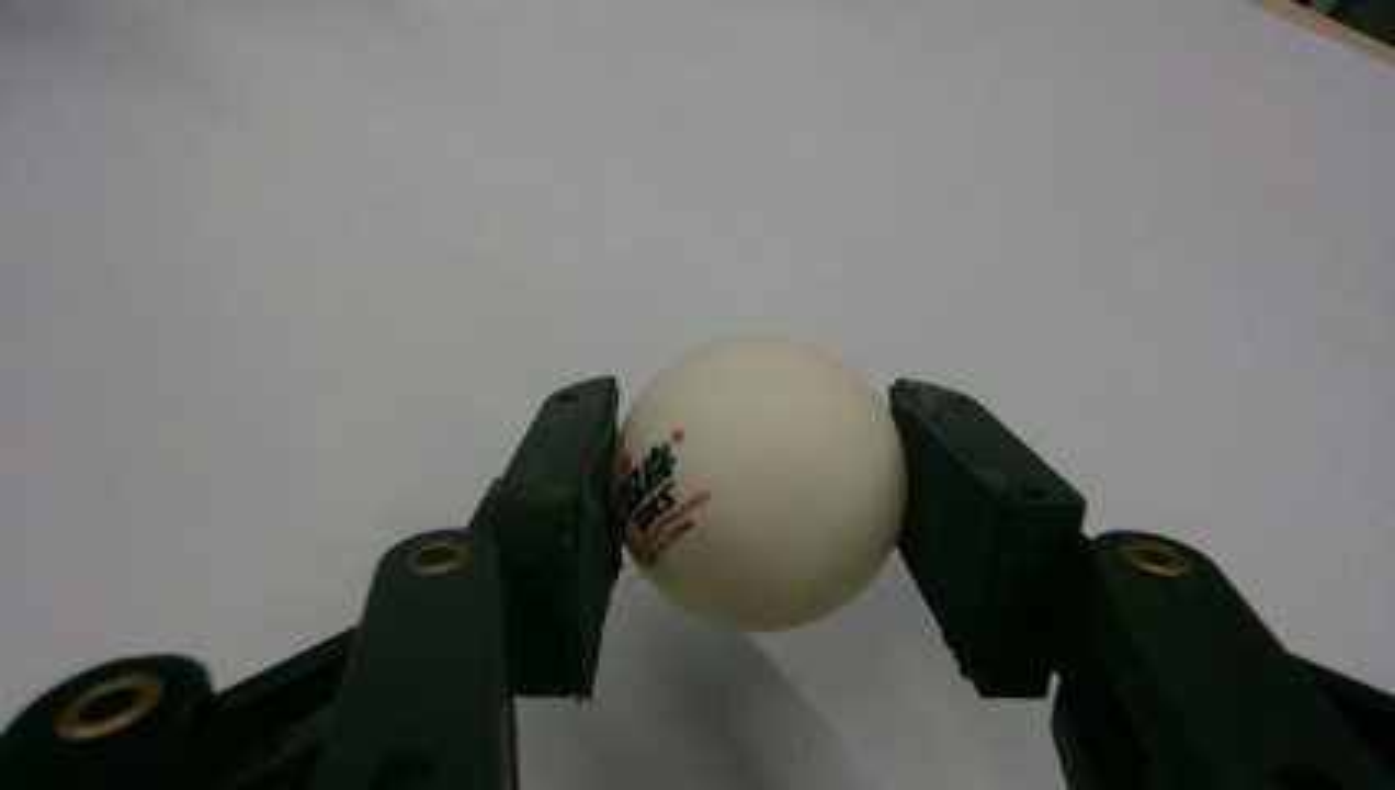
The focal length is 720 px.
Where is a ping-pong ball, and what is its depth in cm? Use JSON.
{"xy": [758, 452], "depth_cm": 6.8}
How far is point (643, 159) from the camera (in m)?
0.208
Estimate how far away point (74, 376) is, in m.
0.147
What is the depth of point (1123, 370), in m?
0.180
